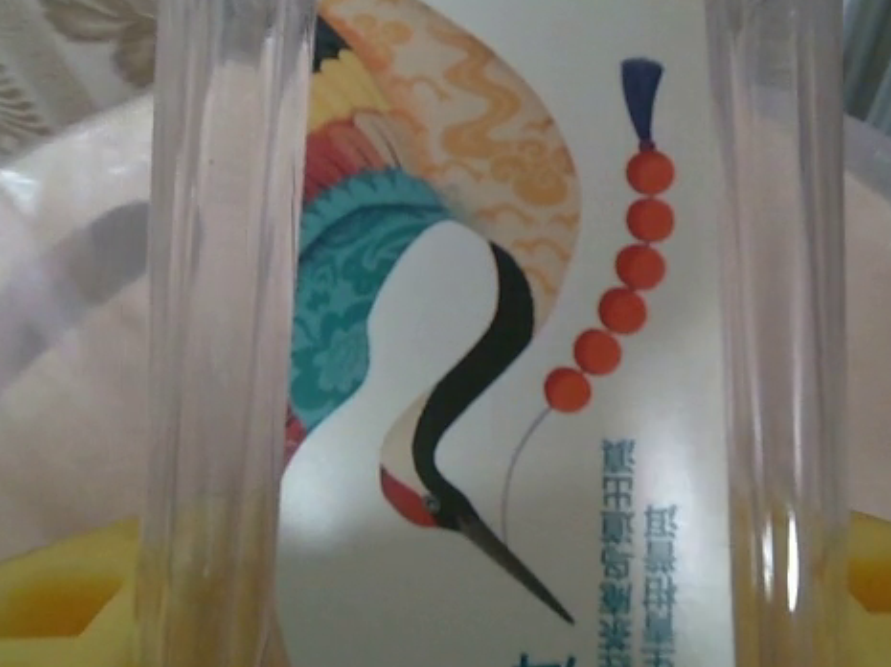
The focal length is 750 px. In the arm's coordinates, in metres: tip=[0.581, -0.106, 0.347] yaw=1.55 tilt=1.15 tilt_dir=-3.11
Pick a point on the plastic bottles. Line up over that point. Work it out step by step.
Plastic bottles: at (499, 257)
Spot straight below the gripper: (474, 520)
Gap right in the image ~ 0.008 m
Gap up in the image ~ 0.007 m
Image right, in the arm's axes = (cos(yaw), sin(yaw)) = (cos(1.55), sin(1.55)) = (0.021, 1.000)
Image up, in the arm's axes = (-sin(yaw), cos(yaw)) = (-1.000, 0.021)
Move = gap right * image right + gap up * image up = 0.008 * (0.021, 1.000) + 0.007 * (-1.000, 0.021) = (-0.007, 0.008) m
Target = tip + move = (0.581, -0.106) + (-0.007, 0.008) = (0.574, -0.098) m
Length of the move = sqrt((-0.007)**2 + 0.008**2) = 0.011 m
Lined up to begin with (within 0.02 m)? 0.011 < 0.02, so yes
